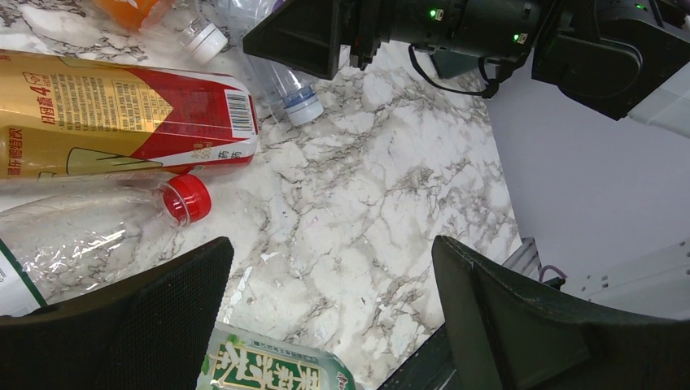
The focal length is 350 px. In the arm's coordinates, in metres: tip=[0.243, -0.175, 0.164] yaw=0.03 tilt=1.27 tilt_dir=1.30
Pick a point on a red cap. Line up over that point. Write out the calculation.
Red cap: at (185, 183)
Spot straight below the gripper: (185, 266)
Offset right in the image ≈ -0.023 m
Offset up in the image ≈ 0.049 m
Image right, in the arm's axes = (cos(yaw), sin(yaw)) = (cos(0.03), sin(0.03)) = (1.000, 0.030)
Image up, in the arm's axes = (-sin(yaw), cos(yaw)) = (-0.030, 1.000)
Move = offset right * image right + offset up * image up = -0.023 * (1.000, 0.030) + 0.049 * (-0.030, 1.000) = (-0.024, 0.048) m
Goal = tip + move = (0.243, -0.175) + (-0.024, 0.048) = (0.219, -0.127) m
Length of the move = sqrt((-0.024)^2 + 0.048^2) = 0.054 m
Lined up before the move (within 0.02 m)? 0.054 >= 0.02, so no
